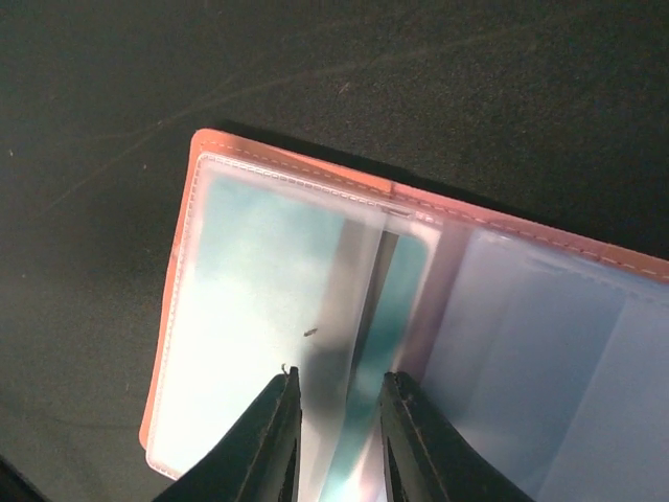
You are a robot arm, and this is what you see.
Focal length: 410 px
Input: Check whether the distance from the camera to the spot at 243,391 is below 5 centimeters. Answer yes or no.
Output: No
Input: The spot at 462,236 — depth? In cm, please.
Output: 8.5
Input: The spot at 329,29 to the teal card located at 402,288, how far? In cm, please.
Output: 6.5
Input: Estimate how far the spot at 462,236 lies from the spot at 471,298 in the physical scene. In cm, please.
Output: 1.3
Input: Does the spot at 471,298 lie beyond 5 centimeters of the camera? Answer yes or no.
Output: Yes
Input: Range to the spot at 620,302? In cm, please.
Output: 7.2
